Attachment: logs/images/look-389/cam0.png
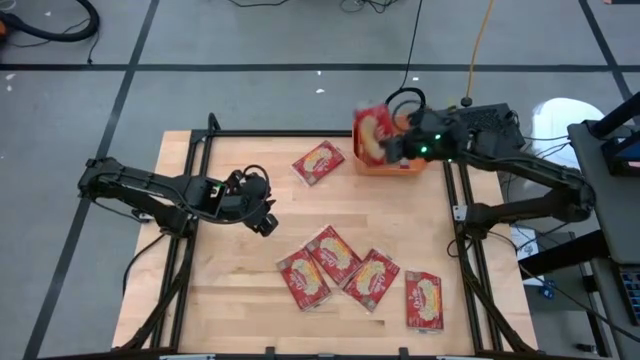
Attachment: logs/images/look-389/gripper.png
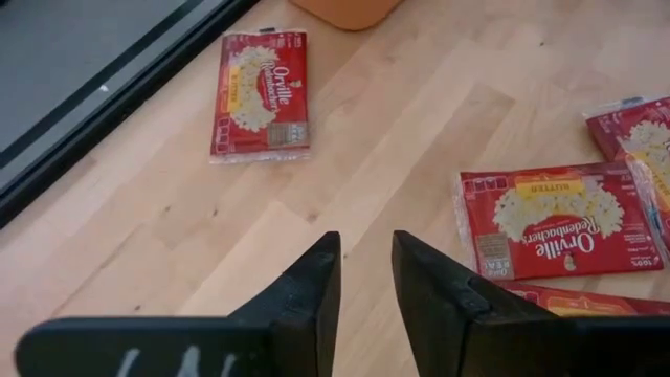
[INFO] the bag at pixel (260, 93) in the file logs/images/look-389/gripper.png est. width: 0.102 metres
